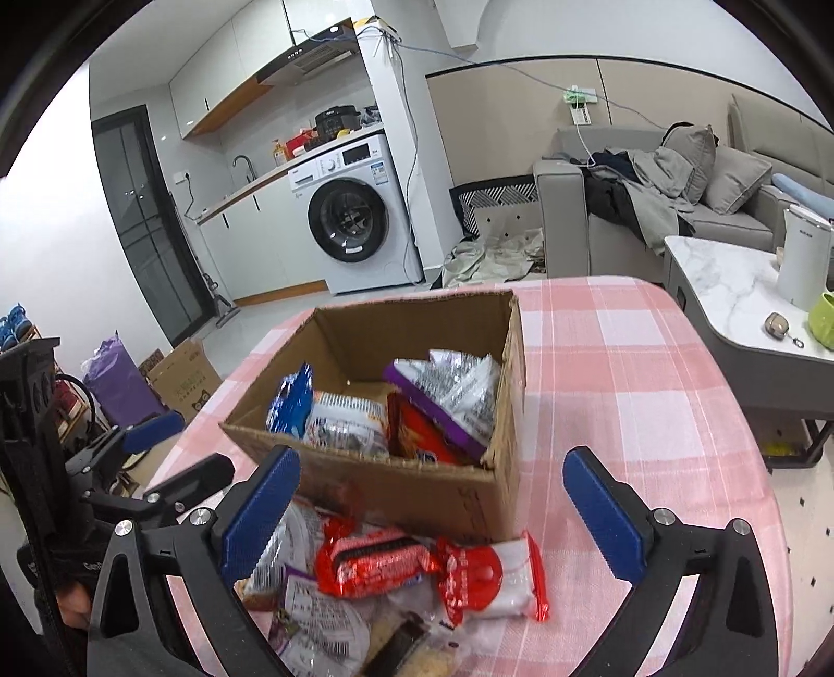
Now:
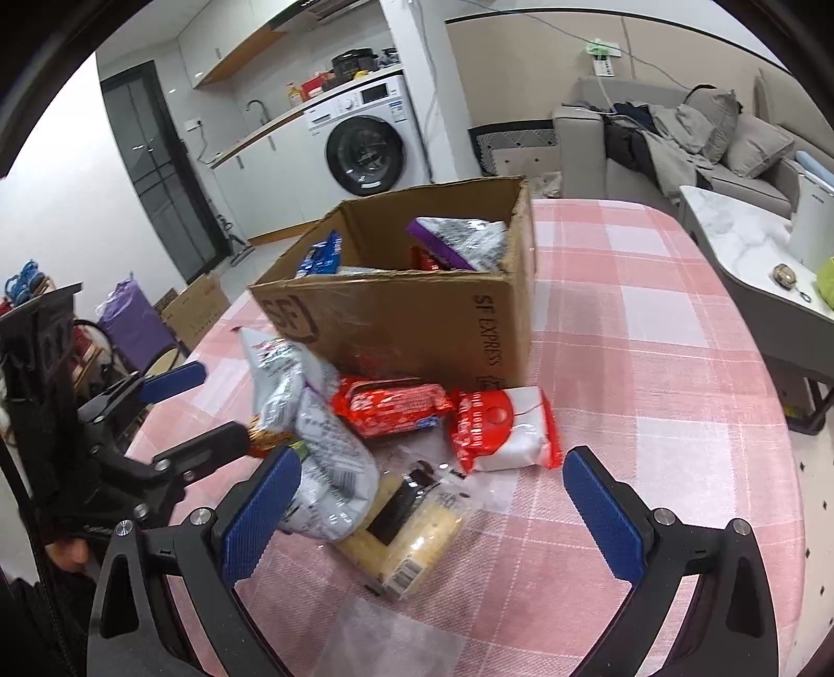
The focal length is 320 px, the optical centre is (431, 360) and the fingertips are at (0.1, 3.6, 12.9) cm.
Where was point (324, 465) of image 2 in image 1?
[316, 638]
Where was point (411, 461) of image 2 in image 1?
[400, 609]
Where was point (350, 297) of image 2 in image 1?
[327, 464]
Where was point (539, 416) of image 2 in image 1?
[527, 572]
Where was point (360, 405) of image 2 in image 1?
[346, 575]
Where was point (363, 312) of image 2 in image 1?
[342, 477]
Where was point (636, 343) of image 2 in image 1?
[632, 466]
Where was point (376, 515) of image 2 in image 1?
[370, 660]
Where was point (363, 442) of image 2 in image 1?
[351, 606]
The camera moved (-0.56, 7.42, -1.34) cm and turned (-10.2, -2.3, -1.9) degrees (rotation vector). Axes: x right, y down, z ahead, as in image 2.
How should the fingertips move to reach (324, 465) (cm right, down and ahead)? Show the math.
Match in image 1: (316, 638)
Lens distortion: too large to triangulate
Depth ≈ 16.1 cm
Right of the camera ≈ -5.8 cm
Down from the camera ≈ 5.7 cm
Offset = (right, down, depth) - fingertips = (-5.8, 5.7, 16.1) - (0.1, 3.6, 12.9) = (-5.9, 2.1, 3.2) cm
Is that point where the fingertips would close? no
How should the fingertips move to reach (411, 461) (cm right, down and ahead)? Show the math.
Match in image 1: (400, 609)
Lens distortion: too large to triangulate
Depth ≈ 22.2 cm
Right of the camera ≈ -1.4 cm
Down from the camera ≈ 7.3 cm
Offset = (right, down, depth) - fingertips = (-1.4, 7.3, 22.2) - (0.1, 3.6, 12.9) = (-1.5, 3.7, 9.3) cm
Is that point where the fingertips would close? no
